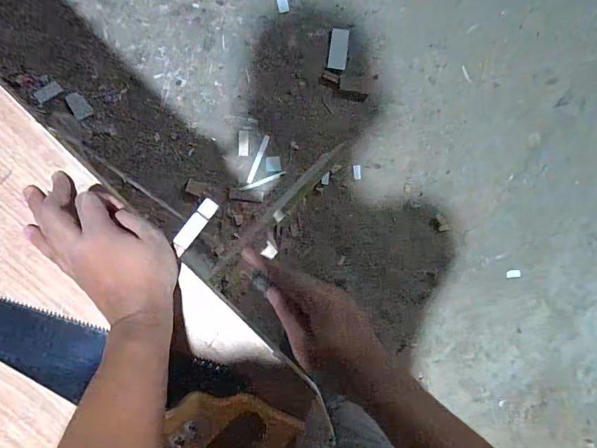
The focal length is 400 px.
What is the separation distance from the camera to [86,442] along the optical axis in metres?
0.25

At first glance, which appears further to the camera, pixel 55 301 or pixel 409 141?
pixel 409 141

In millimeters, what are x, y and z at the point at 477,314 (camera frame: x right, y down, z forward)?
(544, 277, 1224)

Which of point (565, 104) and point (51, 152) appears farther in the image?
point (565, 104)

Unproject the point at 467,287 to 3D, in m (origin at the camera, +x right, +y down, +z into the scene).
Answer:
(0.505, 0.190, 1.203)

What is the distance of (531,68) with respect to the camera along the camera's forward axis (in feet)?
3.71

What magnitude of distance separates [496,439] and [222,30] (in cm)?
145.2

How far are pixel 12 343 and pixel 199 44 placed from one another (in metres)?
0.92

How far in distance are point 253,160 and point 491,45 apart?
75.7cm

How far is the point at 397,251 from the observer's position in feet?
3.91

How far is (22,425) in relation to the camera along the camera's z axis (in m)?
0.40

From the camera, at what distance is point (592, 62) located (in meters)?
1.18

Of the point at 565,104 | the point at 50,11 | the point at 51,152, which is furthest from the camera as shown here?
the point at 565,104

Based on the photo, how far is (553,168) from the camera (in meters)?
1.21

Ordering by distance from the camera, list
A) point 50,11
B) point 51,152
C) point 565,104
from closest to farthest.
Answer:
point 51,152 < point 50,11 < point 565,104

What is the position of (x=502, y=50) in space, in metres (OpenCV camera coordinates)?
(0.584, -0.495, 1.150)

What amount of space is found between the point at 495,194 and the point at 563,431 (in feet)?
2.54

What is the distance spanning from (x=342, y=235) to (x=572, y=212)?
0.71m

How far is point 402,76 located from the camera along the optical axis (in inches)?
45.22

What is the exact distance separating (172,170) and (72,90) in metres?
0.33

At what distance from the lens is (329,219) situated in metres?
1.16

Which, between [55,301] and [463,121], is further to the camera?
[463,121]

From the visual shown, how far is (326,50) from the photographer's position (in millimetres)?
1134
